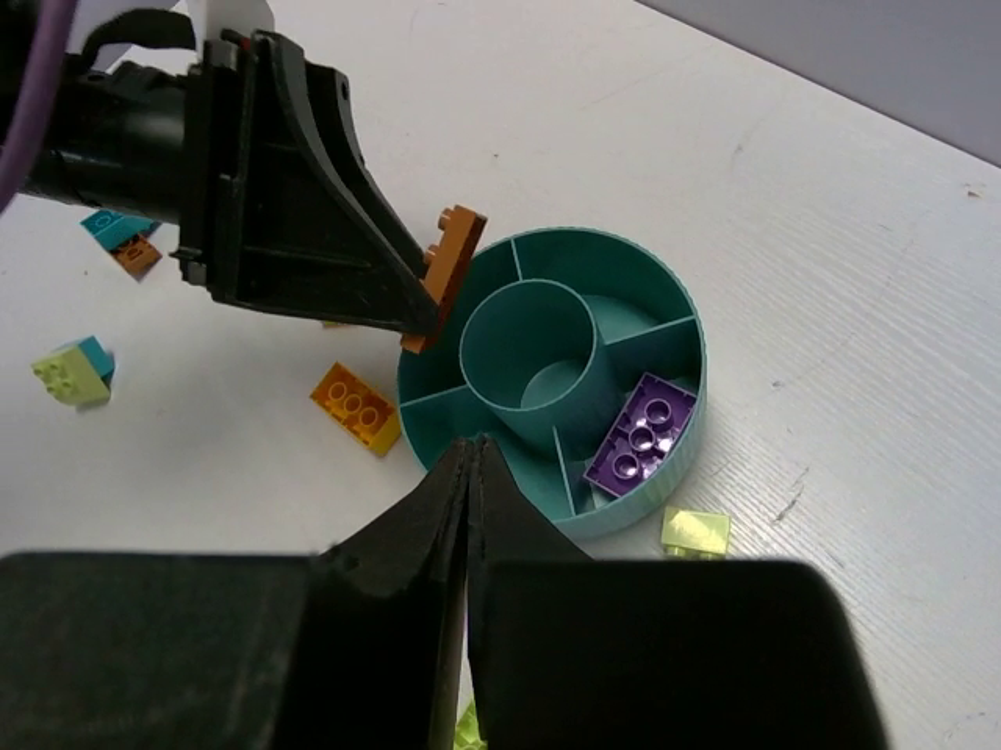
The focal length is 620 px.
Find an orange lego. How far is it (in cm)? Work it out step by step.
Position in the image: (341, 394)
Opposite edges: (345, 427), (373, 391)
Apparent span = √((373 − 345)² + (427 − 391)²) = 46 px
True span ≈ 3.0 cm
Distance = focal length × true span ÷ apparent span = 620 × 3.0 ÷ 46 = 40.4 cm
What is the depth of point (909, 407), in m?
0.318
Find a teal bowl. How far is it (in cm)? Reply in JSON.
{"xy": [565, 313], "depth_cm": 29.4}
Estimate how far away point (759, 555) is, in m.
0.315
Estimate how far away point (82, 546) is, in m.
0.459
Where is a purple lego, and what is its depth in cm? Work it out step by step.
Position in the image: (651, 421)
Opposite edges: (609, 492), (673, 384)
Apparent span = √((673 − 609)² + (492 − 384)²) = 126 px
True span ≈ 6.2 cm
Distance = focal length × true span ÷ apparent span = 620 × 6.2 ÷ 126 = 30.5 cm
